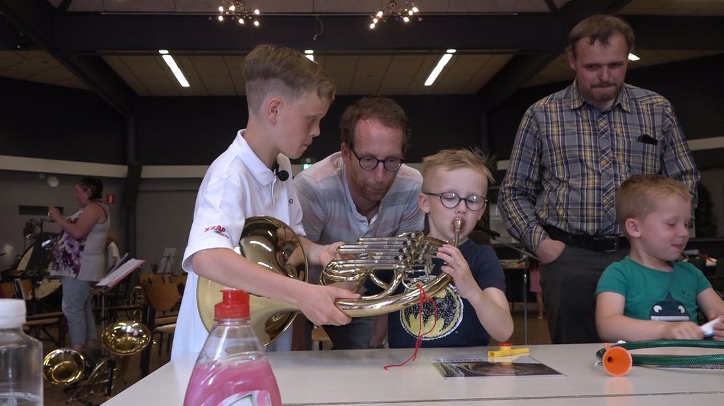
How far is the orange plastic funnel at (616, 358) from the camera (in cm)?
130.4
